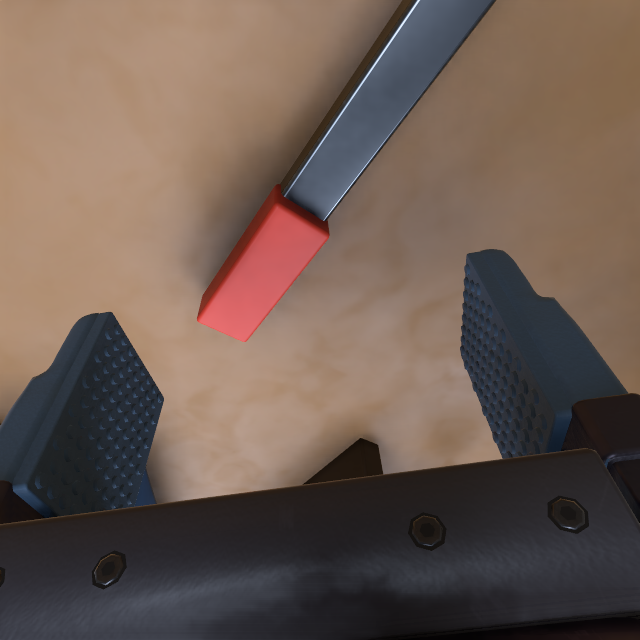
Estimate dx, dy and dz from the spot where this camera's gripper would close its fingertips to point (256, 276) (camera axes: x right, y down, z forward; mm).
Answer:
(-20, -22, 58)

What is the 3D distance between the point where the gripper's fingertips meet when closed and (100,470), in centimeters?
6.1

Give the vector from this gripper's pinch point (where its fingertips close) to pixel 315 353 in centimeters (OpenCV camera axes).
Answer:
(0.4, 1.5, 12.1)

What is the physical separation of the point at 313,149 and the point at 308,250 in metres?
0.038

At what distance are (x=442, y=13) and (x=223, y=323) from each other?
0.142 m

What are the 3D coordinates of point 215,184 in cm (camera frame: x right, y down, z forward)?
(-4.3, -5.6, 18.6)

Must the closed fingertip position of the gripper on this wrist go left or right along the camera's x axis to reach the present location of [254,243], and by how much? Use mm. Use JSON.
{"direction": "left", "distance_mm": 19}

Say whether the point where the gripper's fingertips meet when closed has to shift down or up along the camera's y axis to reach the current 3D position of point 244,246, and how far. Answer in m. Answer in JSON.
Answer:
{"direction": "up", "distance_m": 0.034}

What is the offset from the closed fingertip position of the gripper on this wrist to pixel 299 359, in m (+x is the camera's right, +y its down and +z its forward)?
(-0.005, 0.018, 0.123)

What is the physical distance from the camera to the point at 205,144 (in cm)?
17.5

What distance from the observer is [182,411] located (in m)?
0.279

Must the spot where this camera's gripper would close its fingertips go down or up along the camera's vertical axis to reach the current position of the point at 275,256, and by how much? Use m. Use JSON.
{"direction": "up", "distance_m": 0.030}

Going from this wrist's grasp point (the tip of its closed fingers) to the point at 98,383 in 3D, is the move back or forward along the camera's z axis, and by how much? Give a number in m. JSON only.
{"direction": "back", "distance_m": 0.020}

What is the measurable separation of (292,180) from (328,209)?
19mm

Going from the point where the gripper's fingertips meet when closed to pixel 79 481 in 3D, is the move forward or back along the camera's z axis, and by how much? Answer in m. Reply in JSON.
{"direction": "back", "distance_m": 0.034}

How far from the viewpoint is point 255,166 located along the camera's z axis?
182mm

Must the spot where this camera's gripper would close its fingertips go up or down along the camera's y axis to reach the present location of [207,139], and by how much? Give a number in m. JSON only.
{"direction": "up", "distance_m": 0.074}

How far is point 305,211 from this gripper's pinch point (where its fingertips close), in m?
0.067

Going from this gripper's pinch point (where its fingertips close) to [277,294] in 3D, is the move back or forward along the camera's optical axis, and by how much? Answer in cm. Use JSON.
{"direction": "forward", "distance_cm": 6.4}

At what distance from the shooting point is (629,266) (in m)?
0.225
